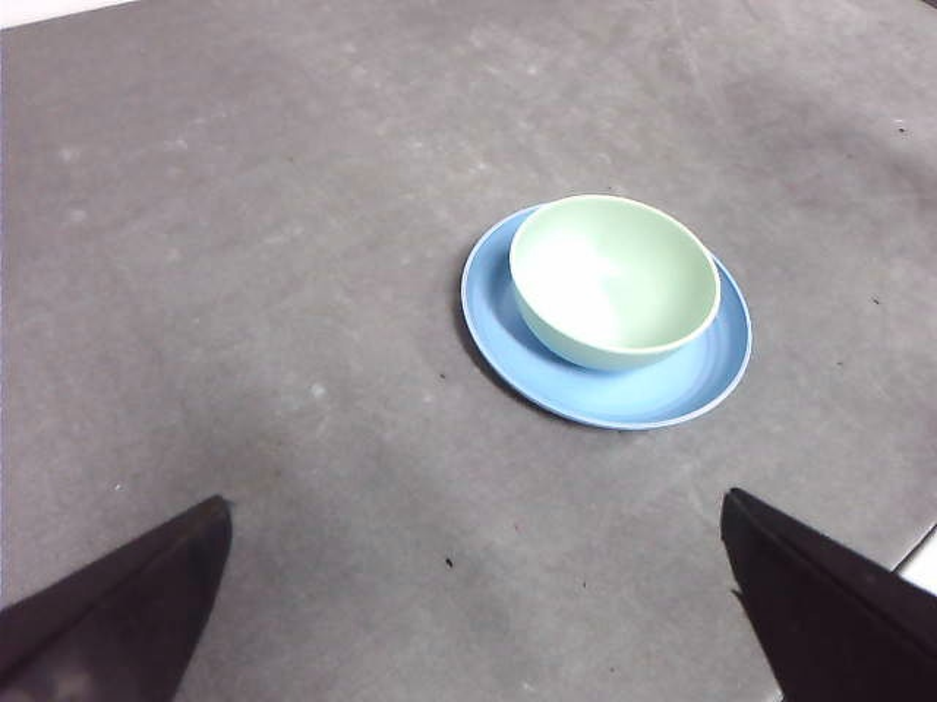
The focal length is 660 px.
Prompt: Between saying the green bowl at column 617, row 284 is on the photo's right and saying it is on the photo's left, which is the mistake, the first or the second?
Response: the second

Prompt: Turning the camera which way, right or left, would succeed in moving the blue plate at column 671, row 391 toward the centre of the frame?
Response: right

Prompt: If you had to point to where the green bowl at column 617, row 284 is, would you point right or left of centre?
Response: right

